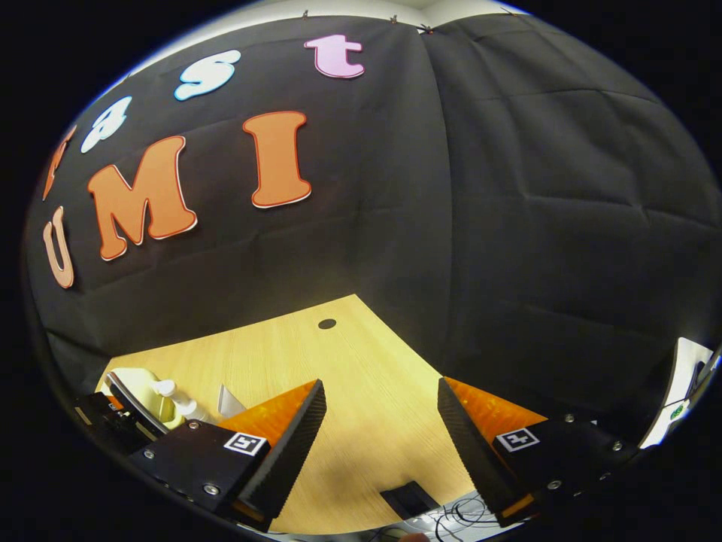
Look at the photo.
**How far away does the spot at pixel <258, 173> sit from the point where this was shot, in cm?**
57.8 centimeters

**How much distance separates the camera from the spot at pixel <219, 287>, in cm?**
65.4 centimeters

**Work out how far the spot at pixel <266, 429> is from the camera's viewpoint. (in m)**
0.081 meters

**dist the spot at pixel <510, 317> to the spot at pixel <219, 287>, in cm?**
93.5 centimeters

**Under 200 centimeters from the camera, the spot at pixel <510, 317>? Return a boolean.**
true

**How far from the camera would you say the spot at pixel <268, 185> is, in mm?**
607 millimeters

